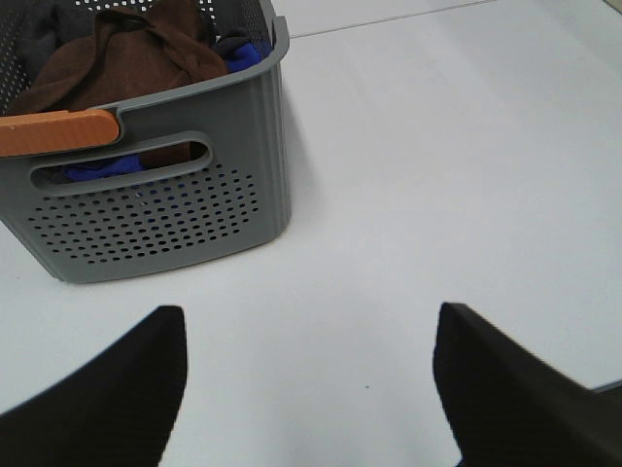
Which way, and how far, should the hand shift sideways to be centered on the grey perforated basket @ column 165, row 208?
Left: 11 cm
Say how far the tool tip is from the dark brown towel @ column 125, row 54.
Roughly 44 cm
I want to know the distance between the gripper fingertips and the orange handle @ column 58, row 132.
Roughly 24 cm
